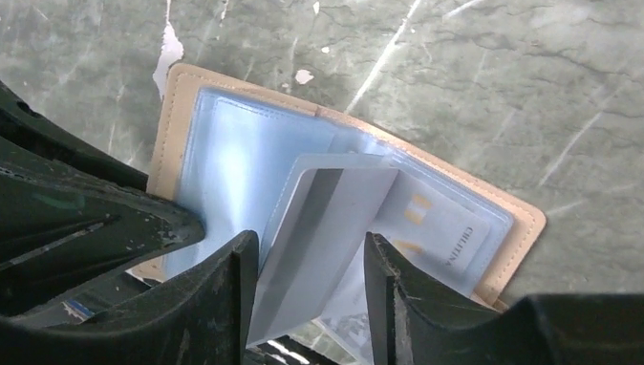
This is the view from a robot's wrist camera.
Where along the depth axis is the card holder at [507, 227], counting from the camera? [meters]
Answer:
roughly 0.159 m
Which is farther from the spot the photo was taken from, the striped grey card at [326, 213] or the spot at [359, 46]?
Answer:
the spot at [359, 46]
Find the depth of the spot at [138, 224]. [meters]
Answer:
roughly 0.167 m
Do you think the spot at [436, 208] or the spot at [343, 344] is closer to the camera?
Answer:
the spot at [436, 208]
